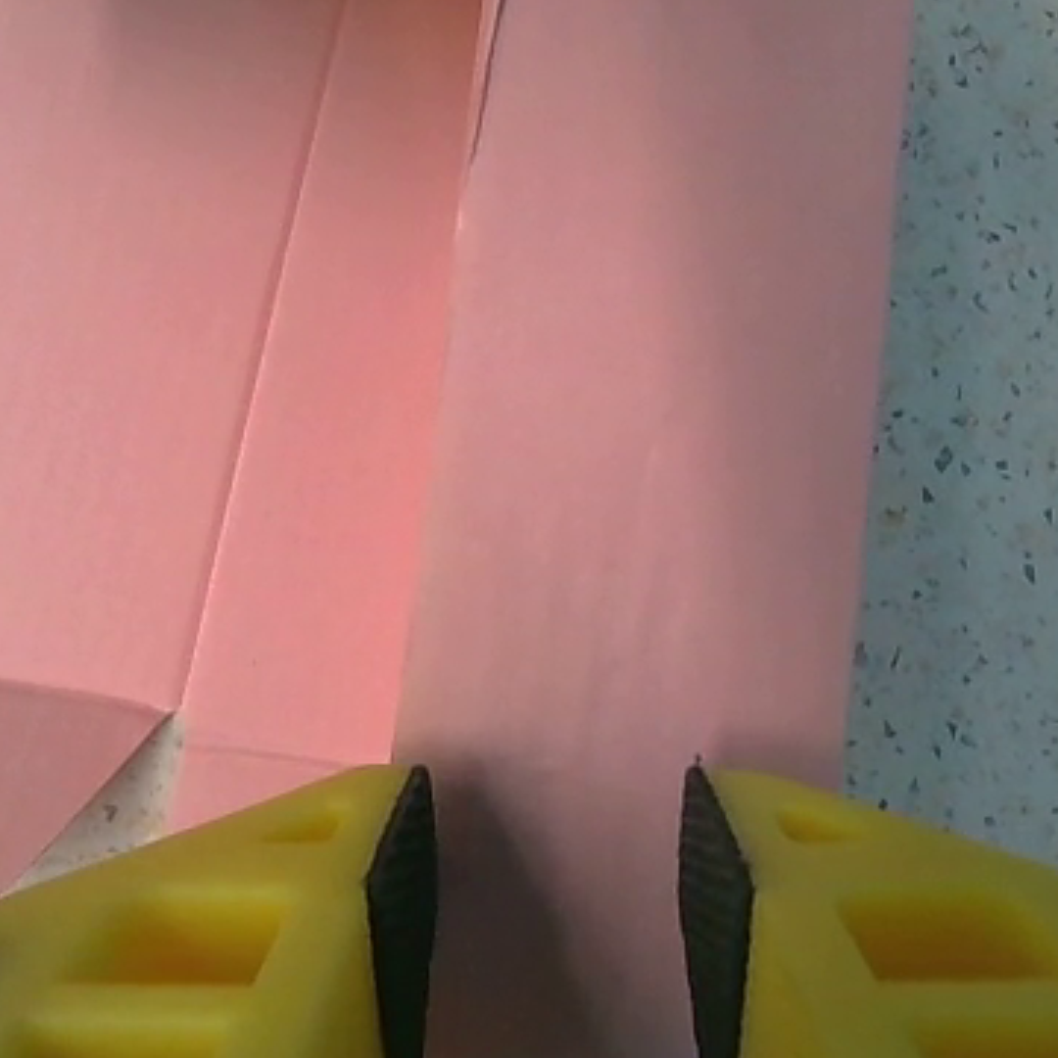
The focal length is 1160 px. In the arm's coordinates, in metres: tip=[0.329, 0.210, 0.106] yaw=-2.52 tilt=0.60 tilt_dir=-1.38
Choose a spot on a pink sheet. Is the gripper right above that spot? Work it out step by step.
Pink sheet: pixel (645, 521)
Spot straight below the gripper: (540, 807)
Offset right in the image ≈ 0.010 m
Offset up in the image ≈ 0.024 m
Image right, in the arm's axes = (cos(yaw), sin(yaw)) = (cos(-2.52), sin(-2.52)) = (-0.813, -0.582)
Image up, in the arm's axes = (-sin(yaw), cos(yaw)) = (0.582, -0.813)
Move = offset right × image right + offset up × image up = 0.010 × (-0.813, -0.582) + 0.024 × (0.582, -0.813) = (0.006, -0.025) m
Target = tip + move = (0.329, 0.210) + (0.006, -0.025) = (0.335, 0.185) m
Distance to move = √(0.006² + (-0.025)²) = 0.026 m
Lined up (within 0.02 m)? 0.026 ≥ 0.02, so no
